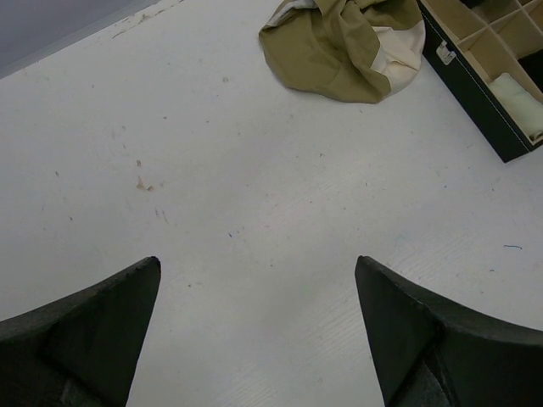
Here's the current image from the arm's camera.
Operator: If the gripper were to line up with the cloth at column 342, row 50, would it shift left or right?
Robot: My answer: right.
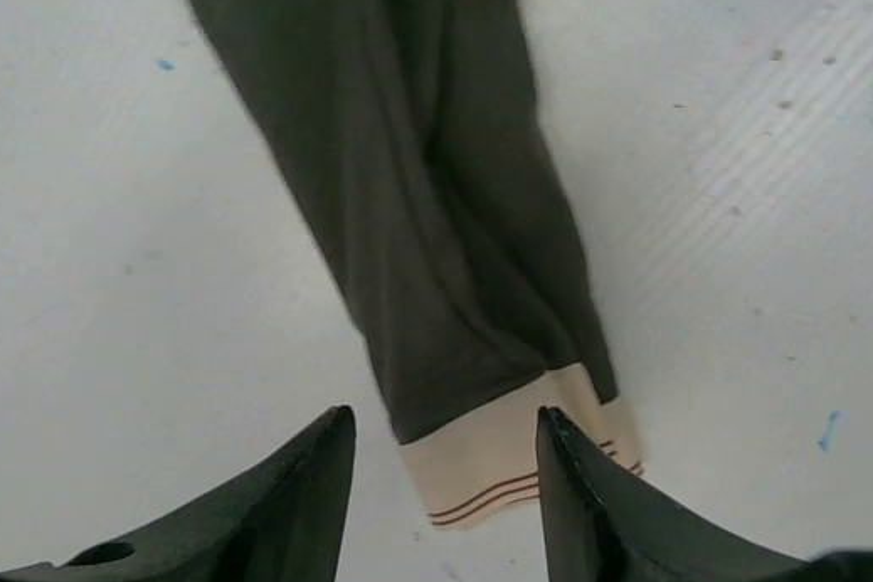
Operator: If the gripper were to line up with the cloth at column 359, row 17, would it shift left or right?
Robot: My answer: left.
